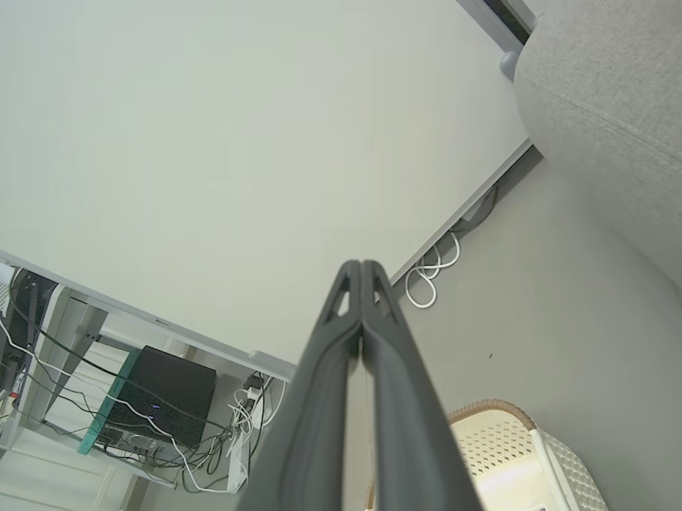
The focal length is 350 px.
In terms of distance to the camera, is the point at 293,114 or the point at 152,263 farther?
the point at 152,263

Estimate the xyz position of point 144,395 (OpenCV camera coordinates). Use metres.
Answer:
(-0.989, 0.707, 1.794)

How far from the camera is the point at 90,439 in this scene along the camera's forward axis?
1493 millimetres

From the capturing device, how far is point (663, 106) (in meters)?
0.187

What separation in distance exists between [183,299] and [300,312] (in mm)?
294

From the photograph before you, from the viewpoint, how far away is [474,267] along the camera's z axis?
0.766 meters

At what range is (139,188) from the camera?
2.377ft

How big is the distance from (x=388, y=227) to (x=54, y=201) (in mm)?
703

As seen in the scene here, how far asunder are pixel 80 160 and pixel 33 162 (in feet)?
0.301

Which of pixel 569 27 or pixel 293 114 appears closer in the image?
pixel 569 27

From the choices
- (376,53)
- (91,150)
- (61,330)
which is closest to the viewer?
(376,53)

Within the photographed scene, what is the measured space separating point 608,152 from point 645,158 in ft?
0.130

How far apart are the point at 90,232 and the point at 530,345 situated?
911 millimetres

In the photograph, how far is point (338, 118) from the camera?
0.659m

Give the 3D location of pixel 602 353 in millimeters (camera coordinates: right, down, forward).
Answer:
(370, 139, 462)

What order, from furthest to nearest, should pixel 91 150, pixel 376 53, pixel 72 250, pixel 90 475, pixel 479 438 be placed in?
1. pixel 90 475
2. pixel 72 250
3. pixel 91 150
4. pixel 376 53
5. pixel 479 438

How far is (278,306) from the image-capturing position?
0.924 m

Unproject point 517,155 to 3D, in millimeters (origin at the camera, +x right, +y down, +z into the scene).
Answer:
(375, -214, 714)

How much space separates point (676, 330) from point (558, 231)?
264 millimetres

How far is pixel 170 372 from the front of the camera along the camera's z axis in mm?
2047

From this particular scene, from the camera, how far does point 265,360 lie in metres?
1.031

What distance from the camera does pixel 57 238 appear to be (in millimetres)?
783

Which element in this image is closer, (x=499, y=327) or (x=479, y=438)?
(x=479, y=438)
